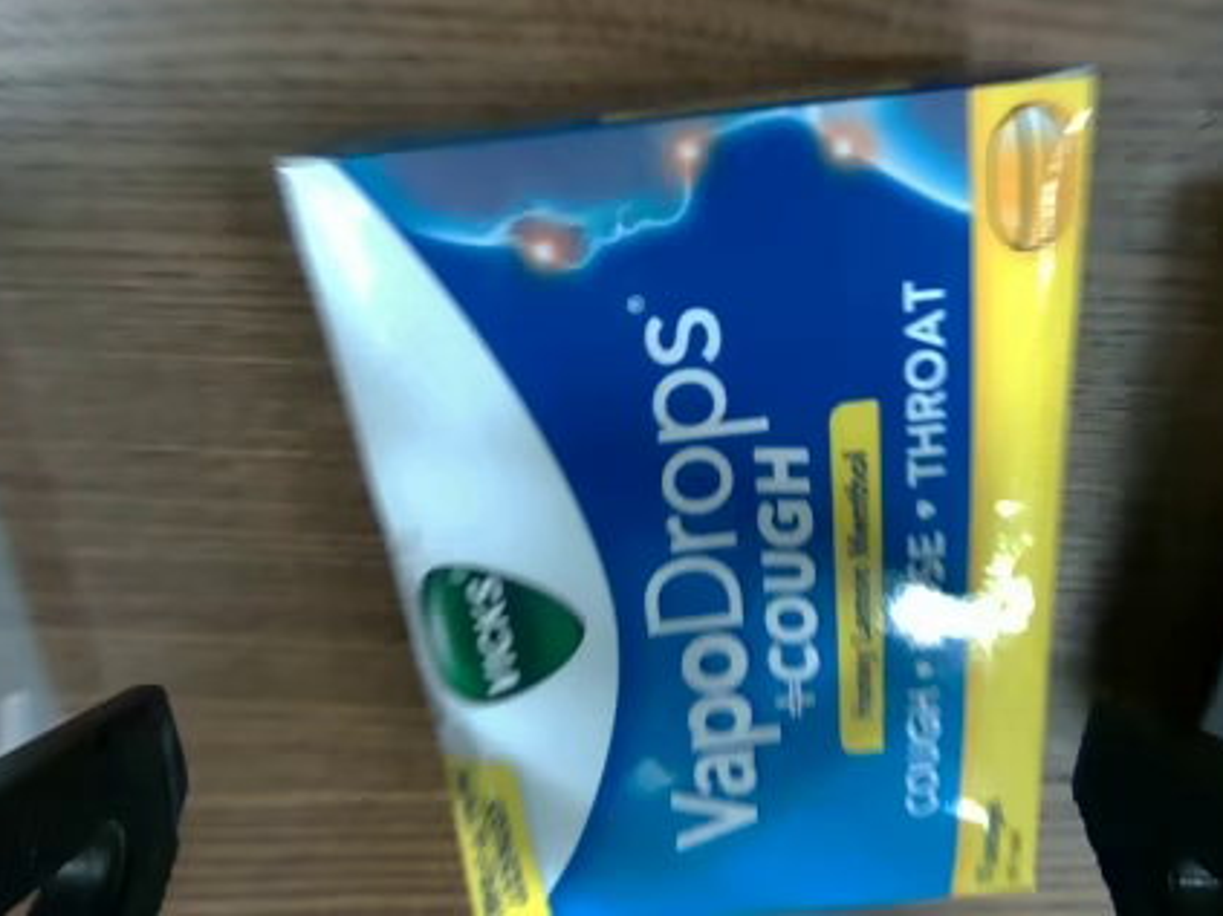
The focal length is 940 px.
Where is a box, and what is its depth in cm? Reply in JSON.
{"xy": [698, 325], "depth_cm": 9.9}
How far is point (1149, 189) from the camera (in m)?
0.12
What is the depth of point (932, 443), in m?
0.10
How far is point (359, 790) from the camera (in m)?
0.16
